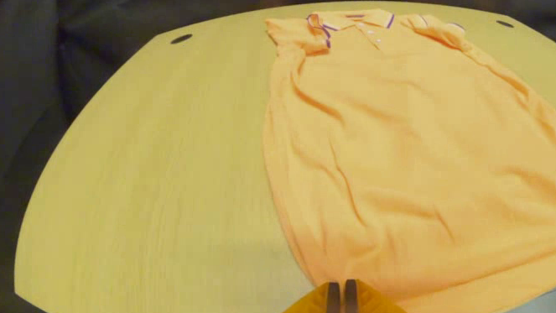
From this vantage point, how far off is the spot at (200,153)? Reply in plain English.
That's 28.2 centimetres.
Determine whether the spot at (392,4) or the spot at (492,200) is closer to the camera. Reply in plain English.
The spot at (492,200) is nearer the lens.
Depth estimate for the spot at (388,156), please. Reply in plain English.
22.3 centimetres or so.
